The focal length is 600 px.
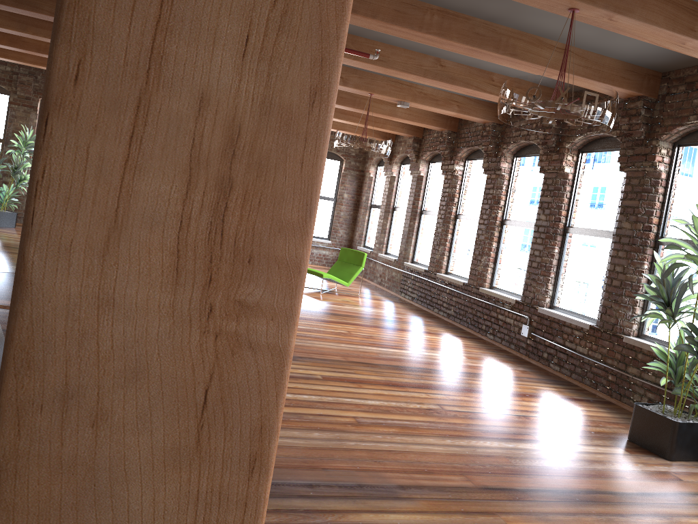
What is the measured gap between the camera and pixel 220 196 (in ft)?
2.10

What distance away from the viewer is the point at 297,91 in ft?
2.15

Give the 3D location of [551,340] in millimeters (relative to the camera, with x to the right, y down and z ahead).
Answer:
(2425, 1275, 7221)

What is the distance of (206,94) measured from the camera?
24.7 inches

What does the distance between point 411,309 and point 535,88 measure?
6.75 meters

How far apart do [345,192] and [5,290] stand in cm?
1267

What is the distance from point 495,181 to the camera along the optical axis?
354 inches

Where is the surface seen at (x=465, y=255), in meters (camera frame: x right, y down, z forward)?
(1.90, 0.35, 9.85)

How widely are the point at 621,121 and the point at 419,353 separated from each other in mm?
3318

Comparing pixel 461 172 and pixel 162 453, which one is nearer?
pixel 162 453

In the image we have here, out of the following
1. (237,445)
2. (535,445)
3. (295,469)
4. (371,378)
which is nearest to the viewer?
(237,445)

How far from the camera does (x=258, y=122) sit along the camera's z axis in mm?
646

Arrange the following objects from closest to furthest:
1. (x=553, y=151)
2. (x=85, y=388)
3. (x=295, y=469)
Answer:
(x=85, y=388) → (x=295, y=469) → (x=553, y=151)

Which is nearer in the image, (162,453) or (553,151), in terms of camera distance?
(162,453)

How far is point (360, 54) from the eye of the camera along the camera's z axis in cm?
604

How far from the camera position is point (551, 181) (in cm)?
770

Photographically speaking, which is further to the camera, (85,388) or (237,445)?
(237,445)

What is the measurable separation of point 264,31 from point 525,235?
813 cm

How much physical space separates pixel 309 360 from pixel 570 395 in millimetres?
2693

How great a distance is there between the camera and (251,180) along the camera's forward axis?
65 cm

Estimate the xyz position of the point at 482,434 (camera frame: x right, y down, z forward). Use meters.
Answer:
(0.99, 1.48, 4.47)

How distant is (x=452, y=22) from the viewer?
17.8 ft

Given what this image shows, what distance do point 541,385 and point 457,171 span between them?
4749 millimetres
